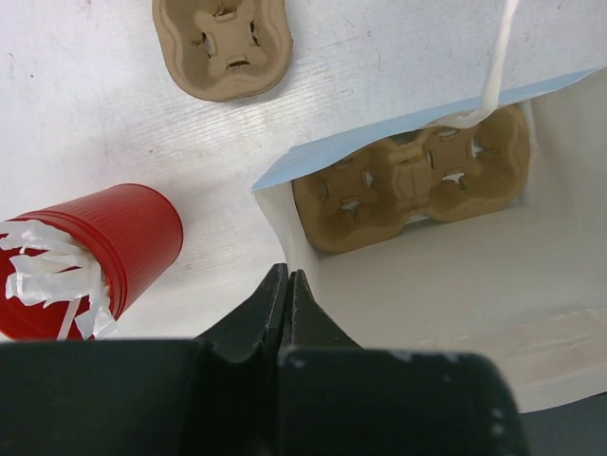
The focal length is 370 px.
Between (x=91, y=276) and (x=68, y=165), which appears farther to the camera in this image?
(x=68, y=165)

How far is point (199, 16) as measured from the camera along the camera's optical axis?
33.1cm

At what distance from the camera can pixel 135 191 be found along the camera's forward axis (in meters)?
0.37

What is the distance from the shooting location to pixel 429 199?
1.137ft

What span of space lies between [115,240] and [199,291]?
0.16 meters

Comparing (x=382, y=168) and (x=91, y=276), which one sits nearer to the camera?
(x=91, y=276)

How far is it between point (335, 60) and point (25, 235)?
29.3 centimetres

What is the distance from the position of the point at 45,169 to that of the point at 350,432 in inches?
18.25

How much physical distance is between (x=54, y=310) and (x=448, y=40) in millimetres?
425

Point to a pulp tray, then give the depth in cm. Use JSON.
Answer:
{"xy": [408, 180], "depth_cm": 33.4}

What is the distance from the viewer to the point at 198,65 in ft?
1.08

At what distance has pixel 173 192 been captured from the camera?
1.300 ft

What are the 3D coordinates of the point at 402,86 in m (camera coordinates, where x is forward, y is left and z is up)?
(0.362, -0.099, 0.142)

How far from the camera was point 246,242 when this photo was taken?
410 millimetres

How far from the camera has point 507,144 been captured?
324 millimetres

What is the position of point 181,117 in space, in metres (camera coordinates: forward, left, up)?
(0.375, 0.121, 0.116)

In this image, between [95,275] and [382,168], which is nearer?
[95,275]

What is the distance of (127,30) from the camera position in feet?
1.16
